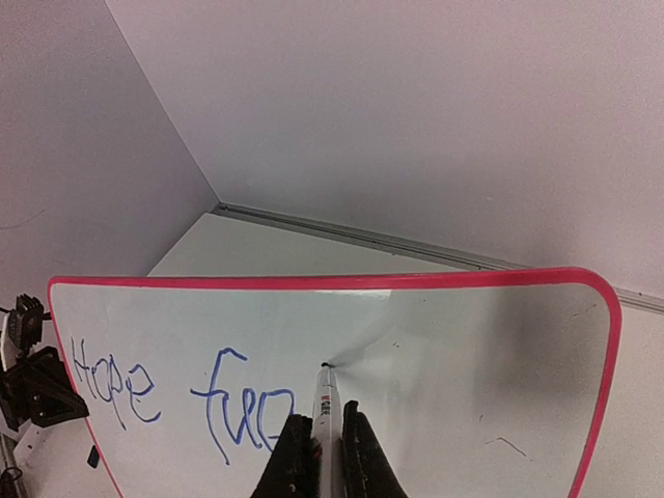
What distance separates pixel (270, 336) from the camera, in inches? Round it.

About 7 inches.

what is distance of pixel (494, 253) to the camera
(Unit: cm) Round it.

Pixel (494, 253) sits about 46 centimeters away.

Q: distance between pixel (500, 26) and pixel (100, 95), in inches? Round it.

Around 26 inches.

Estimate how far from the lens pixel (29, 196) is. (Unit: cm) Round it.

Somewhere near 48 centimeters.

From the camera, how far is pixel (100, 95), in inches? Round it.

Roughly 21 inches.

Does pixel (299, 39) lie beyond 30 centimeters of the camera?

yes

